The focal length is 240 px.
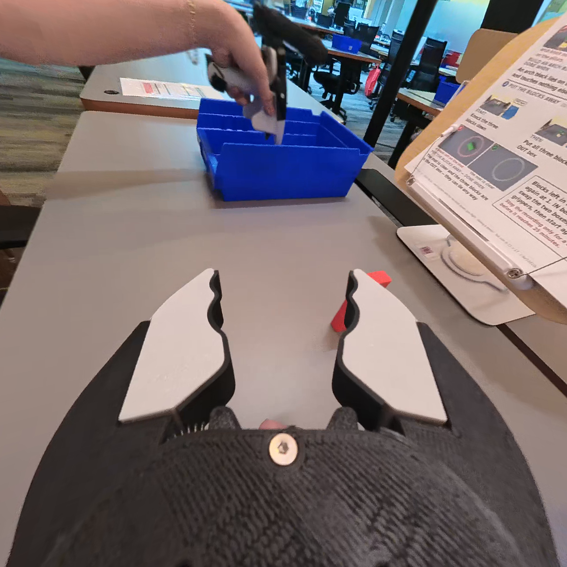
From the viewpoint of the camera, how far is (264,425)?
212 millimetres

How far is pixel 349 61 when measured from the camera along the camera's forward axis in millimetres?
2774

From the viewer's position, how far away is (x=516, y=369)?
0.301 meters

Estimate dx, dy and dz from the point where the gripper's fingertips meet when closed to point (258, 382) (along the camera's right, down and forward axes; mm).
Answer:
(-25, 106, 91)

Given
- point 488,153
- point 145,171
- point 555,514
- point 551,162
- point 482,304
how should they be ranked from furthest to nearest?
1. point 145,171
2. point 482,304
3. point 488,153
4. point 551,162
5. point 555,514

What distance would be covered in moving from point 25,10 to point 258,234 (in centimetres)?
32.7

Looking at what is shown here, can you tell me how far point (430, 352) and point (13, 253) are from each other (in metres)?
1.120

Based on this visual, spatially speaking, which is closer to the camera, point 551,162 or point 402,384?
point 402,384

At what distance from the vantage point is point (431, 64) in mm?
3385

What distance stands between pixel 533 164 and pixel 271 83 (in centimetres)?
37.6

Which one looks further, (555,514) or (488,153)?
(488,153)

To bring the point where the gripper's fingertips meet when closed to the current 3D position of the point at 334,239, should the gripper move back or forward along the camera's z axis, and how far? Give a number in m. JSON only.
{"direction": "forward", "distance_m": 0.268}

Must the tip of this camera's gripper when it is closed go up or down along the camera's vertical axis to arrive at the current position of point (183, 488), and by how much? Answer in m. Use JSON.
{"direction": "down", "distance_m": 0.046}

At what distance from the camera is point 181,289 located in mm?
106

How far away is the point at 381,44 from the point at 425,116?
16.070ft

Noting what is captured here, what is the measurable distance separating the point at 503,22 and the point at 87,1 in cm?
197.8

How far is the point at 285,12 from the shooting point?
12.544 ft

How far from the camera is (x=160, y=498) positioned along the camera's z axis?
1.70 inches

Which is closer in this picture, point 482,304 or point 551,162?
point 551,162

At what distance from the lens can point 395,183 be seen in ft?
2.015

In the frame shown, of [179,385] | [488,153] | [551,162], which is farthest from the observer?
[488,153]

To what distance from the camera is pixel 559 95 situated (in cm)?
26.9

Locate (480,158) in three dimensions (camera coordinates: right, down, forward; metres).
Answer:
(0.260, -0.165, 0.314)

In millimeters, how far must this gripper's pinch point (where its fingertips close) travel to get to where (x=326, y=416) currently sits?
162

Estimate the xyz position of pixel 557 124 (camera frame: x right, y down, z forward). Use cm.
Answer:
(30.5, -17.7, 26.5)

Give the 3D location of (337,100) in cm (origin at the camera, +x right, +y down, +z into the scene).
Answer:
(67.3, -226.9, 295.4)

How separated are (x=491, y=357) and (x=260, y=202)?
0.421m
